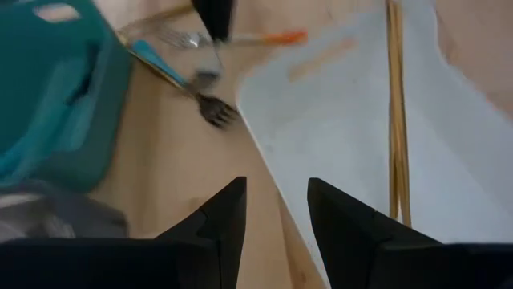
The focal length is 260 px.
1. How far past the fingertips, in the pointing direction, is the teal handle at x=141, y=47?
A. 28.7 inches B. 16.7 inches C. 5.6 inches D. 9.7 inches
D
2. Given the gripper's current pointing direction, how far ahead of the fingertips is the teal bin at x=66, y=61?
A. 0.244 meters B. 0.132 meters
A
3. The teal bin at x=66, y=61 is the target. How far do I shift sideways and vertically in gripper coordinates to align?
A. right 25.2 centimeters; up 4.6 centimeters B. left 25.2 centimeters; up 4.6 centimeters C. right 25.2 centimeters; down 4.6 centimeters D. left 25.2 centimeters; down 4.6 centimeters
B
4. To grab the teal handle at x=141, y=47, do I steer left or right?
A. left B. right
A
